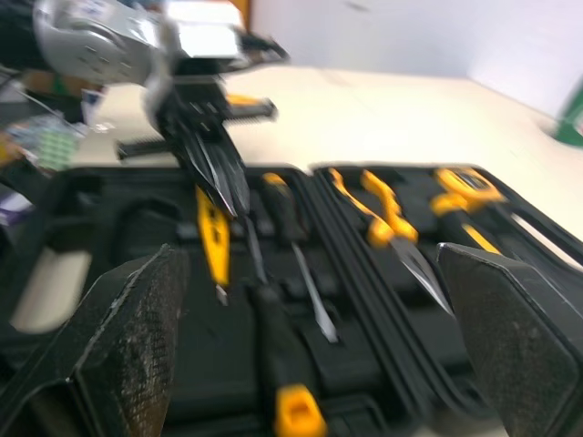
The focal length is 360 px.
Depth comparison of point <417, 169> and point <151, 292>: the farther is point <417, 169>.
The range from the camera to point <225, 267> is 8.6 inches.
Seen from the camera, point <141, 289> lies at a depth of 2.7 inches.
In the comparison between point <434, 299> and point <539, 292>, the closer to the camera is point <539, 292>.
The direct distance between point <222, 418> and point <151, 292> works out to 4.2 inches.
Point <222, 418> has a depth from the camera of 6.0 inches.
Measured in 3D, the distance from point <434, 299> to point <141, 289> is 7.2 inches.
